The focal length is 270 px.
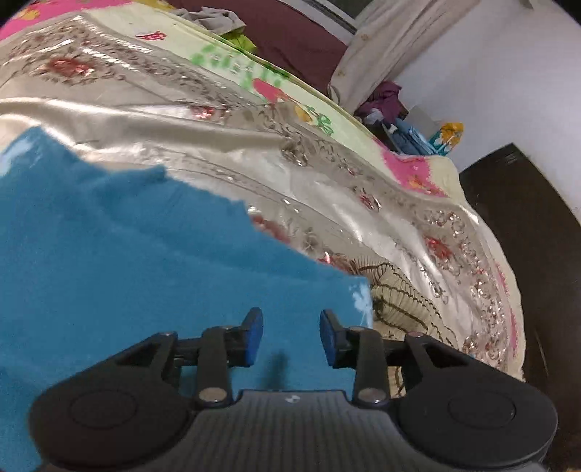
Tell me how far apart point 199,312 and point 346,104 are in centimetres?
175.9

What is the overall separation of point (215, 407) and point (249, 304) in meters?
0.193

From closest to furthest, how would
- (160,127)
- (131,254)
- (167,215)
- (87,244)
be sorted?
(87,244) → (131,254) → (167,215) → (160,127)

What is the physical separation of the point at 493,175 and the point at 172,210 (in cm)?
142.3

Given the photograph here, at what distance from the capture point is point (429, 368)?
2.71 inches

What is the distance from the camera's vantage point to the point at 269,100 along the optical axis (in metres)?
0.598

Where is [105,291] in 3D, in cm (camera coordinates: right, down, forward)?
(-13.5, 2.9, 15.9)

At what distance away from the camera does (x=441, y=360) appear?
0.079m

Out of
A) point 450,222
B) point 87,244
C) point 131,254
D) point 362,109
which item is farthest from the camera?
point 362,109

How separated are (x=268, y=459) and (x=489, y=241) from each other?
100.6 centimetres

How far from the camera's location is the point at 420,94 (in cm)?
167.2

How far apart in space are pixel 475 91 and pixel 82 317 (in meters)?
2.206

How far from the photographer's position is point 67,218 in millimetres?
154

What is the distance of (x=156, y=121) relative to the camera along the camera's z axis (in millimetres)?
279

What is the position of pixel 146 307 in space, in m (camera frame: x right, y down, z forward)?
(-0.109, 0.042, 0.179)

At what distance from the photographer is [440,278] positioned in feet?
1.897

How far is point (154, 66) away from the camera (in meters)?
0.394

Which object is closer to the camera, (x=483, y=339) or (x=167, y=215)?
(x=167, y=215)

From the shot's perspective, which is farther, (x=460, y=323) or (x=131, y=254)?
(x=460, y=323)

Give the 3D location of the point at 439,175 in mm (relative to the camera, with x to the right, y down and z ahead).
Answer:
(635, -327, 1009)

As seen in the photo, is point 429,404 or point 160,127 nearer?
point 429,404

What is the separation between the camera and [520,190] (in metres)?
0.915

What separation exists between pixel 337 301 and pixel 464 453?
27.6cm
